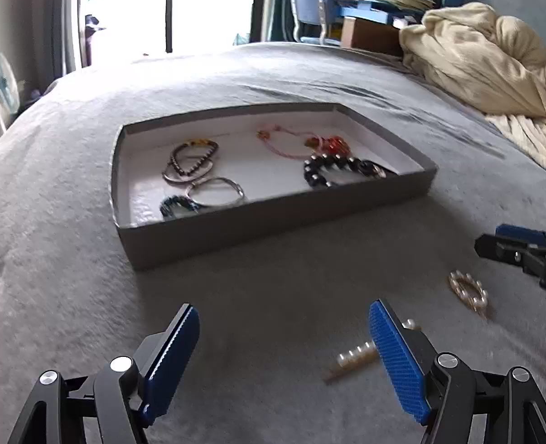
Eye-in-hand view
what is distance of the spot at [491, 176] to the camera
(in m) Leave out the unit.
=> 0.346
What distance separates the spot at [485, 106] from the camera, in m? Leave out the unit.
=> 0.731
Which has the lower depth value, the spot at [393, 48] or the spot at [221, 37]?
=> spot at [393, 48]
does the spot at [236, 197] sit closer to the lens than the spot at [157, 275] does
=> No.
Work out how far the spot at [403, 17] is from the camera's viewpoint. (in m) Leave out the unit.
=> 1.041
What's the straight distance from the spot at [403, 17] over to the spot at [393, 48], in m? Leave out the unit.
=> 0.230
